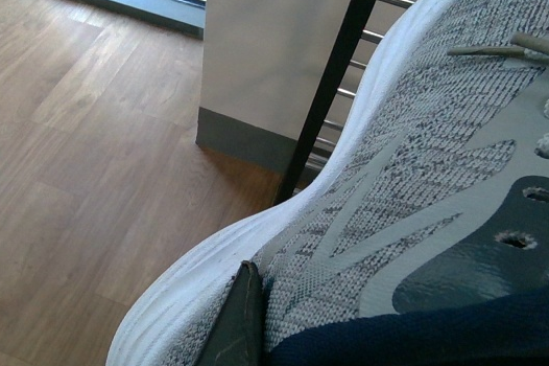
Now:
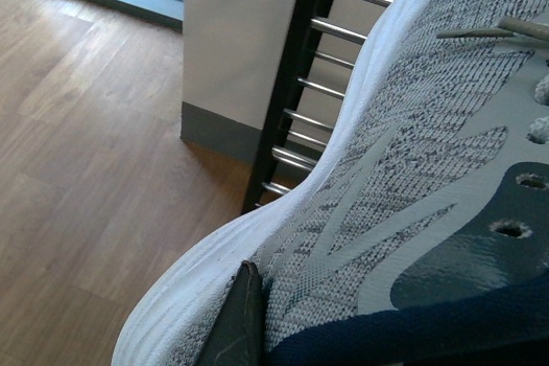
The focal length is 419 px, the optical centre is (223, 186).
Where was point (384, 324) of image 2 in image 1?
on the gripper
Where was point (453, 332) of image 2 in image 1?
on the gripper
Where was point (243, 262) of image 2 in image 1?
on the gripper
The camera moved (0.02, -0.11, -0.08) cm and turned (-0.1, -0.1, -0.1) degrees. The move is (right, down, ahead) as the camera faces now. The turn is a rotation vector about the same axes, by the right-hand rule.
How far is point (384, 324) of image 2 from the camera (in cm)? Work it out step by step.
Same point in image 1: it moves with the camera, so can't triangulate
Estimated depth ~ 6.2 cm
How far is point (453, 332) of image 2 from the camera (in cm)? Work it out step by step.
Same point in image 1: it moves with the camera, so can't triangulate
Estimated depth ~ 6.0 cm
